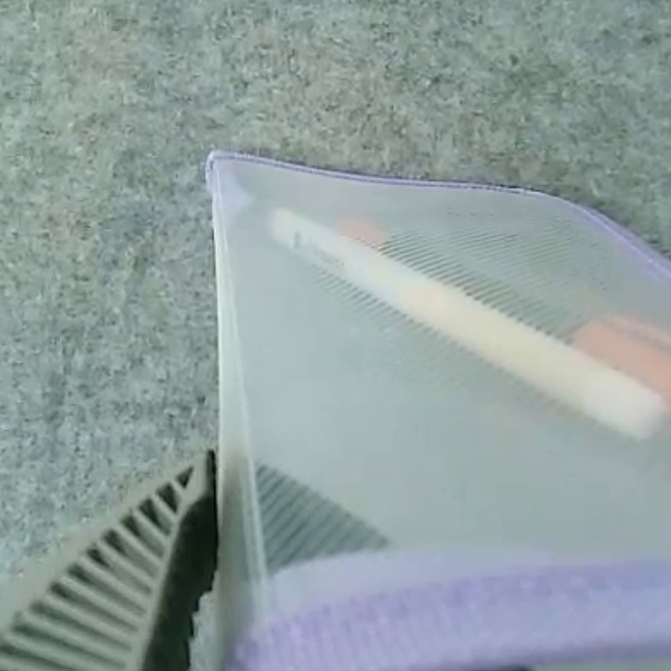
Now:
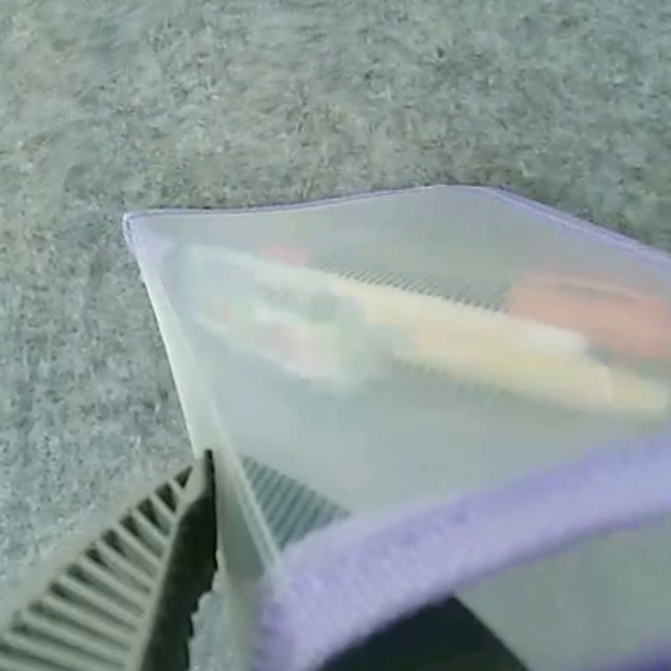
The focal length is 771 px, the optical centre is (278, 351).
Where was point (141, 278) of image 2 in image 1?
[186, 274]
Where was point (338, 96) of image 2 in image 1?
[404, 99]
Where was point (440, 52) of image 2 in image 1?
[514, 60]
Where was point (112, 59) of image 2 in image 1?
[171, 42]
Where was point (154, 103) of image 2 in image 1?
[212, 93]
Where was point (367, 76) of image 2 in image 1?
[435, 80]
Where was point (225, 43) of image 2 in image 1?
[289, 35]
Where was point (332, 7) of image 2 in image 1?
[404, 6]
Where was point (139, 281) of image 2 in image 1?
[184, 277]
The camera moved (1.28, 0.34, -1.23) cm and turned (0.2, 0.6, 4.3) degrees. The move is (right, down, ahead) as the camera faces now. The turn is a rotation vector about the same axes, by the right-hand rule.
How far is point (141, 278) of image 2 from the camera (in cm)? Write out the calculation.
Same point in image 1: (186, 274)
Lens distortion: small
Corrected for the turn = (186, 274) rotated by (-0.2, -0.6, -4.3) degrees = (172, 284)
Disparity in x = 172 - 141 = 31 px
Pixels from centre = 172 - 278 = -106 px
Depth = (focal length · move right - pixels from centre · move ahead) / disparity = (771 · 1.28 - (-106) · (-1.23)) / 31 = (986.88 - 130.38) / 31 = 856.5 / 31 = 27.6 cm
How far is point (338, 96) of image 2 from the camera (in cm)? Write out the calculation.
Same point in image 1: (404, 99)
Lens distortion: small
Corrected for the turn = (404, 99) rotated by (-0.2, -0.6, -4.3) degrees = (377, 94)
Disparity in x = 377 - 338 = 39 px
Pixels from centre = 377 - 278 = 99 px
Depth = (focal length · move right - pixels from centre · move ahead) / disparity = (771 · 1.28 - 99 · (-1.23)) / 39 = (986.88 - (-121.77)) / 39 = 1108.65 / 39 = 28.4 cm
